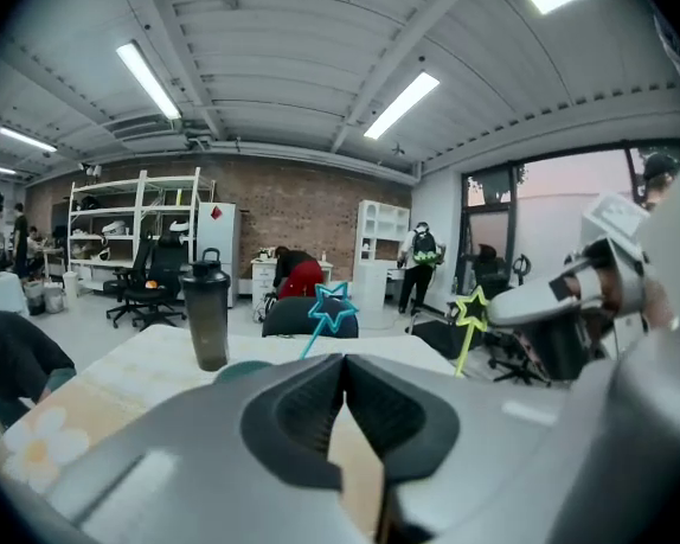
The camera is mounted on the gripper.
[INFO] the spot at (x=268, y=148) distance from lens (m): 2.26
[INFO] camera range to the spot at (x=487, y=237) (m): 2.29
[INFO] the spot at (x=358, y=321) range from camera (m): 2.49
